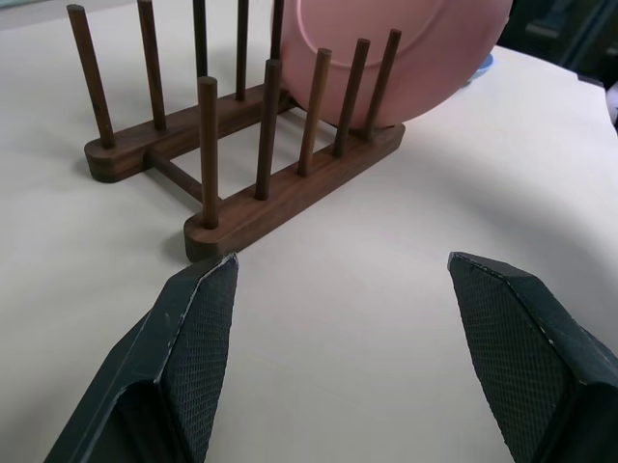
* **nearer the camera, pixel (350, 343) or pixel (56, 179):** pixel (350, 343)
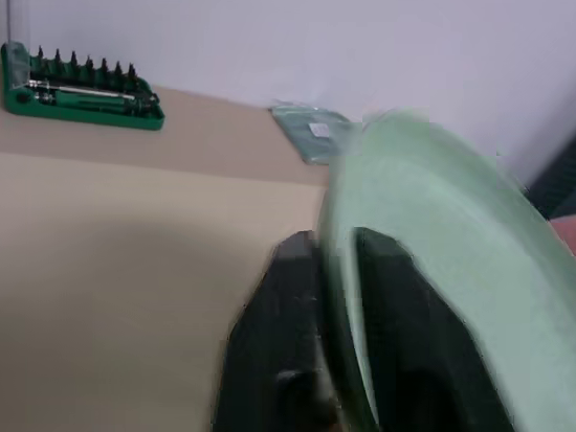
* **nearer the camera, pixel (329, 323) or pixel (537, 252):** pixel (329, 323)
